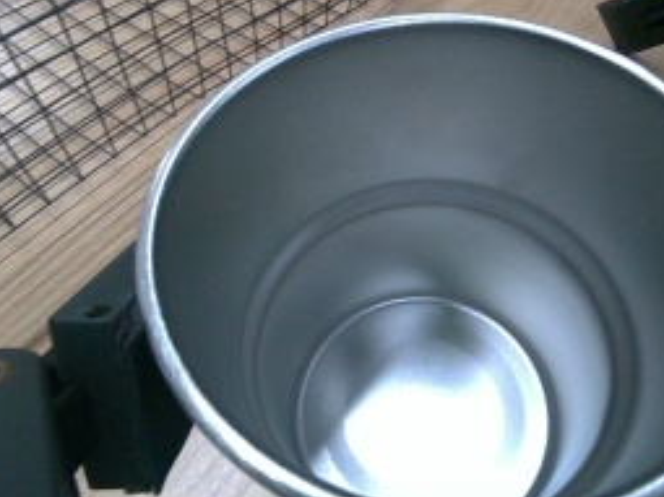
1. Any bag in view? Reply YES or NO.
NO
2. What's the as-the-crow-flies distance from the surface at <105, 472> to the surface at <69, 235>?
0.135 meters
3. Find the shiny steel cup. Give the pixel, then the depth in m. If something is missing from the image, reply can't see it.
<462, 331>, 0.133 meters
